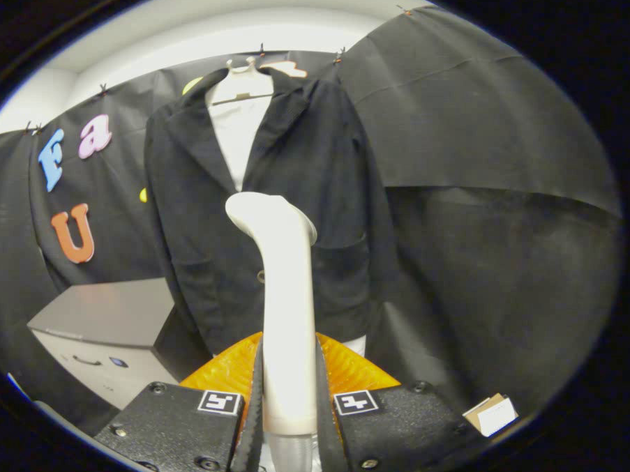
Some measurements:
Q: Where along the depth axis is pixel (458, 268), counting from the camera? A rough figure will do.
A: 54 centimetres
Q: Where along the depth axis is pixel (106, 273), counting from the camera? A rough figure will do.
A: 68 centimetres
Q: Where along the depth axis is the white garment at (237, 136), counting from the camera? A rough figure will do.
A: 34 centimetres
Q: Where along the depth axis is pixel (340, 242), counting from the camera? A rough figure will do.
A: 38 centimetres
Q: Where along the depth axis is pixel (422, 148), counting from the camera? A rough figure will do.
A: 53 centimetres
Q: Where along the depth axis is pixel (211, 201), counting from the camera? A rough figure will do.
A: 34 centimetres
